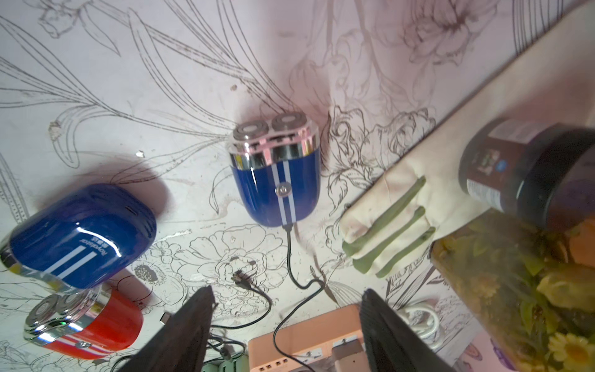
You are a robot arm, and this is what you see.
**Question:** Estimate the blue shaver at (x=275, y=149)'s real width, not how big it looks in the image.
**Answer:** ~5.3 centimetres.

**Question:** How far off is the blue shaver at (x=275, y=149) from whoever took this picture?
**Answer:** ~11.6 centimetres.

